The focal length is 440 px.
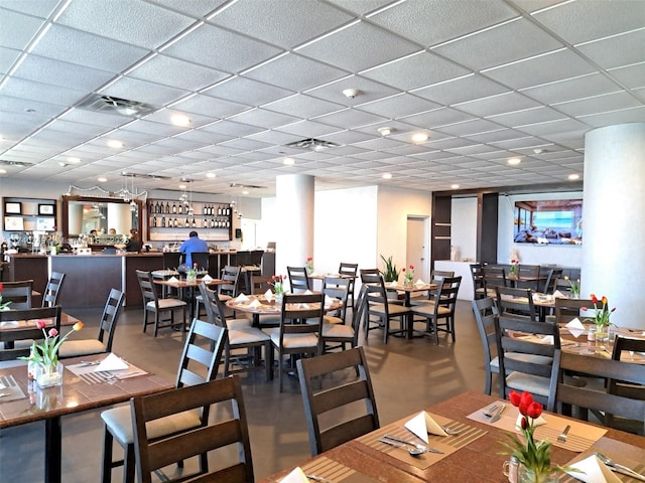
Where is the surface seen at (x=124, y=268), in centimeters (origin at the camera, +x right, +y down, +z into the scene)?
(-408, 55, 916)

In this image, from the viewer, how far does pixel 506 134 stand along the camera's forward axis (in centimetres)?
583

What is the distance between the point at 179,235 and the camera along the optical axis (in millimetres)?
14398

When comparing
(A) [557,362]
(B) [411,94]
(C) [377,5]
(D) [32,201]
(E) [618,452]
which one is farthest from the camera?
(D) [32,201]

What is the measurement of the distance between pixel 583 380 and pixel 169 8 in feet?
13.0

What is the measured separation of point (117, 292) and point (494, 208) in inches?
425

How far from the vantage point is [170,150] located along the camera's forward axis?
724 centimetres

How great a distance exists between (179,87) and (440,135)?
3413mm

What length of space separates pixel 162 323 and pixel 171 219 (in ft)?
23.3

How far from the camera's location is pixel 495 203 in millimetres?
12492

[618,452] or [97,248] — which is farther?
[97,248]

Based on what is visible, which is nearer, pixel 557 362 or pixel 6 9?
pixel 557 362

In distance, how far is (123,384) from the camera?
242 cm

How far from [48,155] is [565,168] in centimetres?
952

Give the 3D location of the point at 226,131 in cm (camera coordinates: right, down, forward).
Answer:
(-126, -145, 584)

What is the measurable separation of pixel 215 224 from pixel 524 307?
11656 millimetres

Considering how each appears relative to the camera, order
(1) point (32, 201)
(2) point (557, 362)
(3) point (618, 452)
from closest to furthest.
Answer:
(3) point (618, 452) → (2) point (557, 362) → (1) point (32, 201)

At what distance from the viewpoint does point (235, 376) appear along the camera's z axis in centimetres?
180

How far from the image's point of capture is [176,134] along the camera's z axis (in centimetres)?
608

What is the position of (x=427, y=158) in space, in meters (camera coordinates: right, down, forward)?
(1.80, -1.42, 7.61)

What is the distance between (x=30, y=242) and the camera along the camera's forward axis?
1156cm

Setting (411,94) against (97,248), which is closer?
(411,94)

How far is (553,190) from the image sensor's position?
37.4 ft
